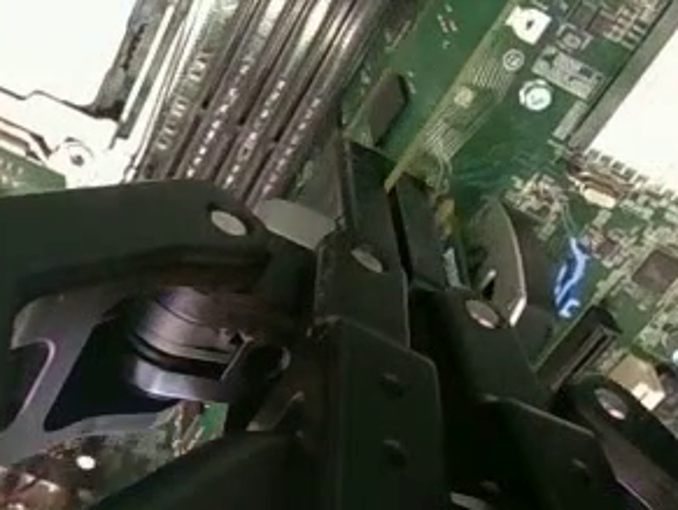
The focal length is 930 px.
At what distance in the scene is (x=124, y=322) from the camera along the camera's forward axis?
11.2 cm

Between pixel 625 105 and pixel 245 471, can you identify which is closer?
pixel 245 471

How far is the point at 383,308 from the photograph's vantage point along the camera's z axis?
0.405 ft

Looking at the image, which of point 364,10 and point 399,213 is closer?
point 399,213

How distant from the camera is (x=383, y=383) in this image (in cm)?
9.7

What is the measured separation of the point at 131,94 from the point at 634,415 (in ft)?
0.513

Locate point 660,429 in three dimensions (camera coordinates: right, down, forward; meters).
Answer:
(0.043, 0.023, 0.125)

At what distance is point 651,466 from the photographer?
0.115 meters

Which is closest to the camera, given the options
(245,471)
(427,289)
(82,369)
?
(245,471)

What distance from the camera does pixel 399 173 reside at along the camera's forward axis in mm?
170

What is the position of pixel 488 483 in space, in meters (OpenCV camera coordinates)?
(0.016, 0.025, 0.103)

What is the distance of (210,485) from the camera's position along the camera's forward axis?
0.267 ft

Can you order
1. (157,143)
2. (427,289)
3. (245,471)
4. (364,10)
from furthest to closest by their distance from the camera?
(157,143) > (364,10) > (427,289) > (245,471)

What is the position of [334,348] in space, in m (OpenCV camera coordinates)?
(-0.001, 0.010, 0.100)

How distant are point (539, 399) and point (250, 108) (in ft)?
0.468

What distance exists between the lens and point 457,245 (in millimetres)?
227

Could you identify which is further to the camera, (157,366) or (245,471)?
(157,366)

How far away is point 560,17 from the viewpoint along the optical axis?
22.7 centimetres

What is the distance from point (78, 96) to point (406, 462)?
0.571ft

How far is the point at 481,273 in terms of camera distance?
0.216m

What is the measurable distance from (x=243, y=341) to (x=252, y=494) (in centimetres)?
3.8

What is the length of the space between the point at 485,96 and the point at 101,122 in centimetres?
9.9
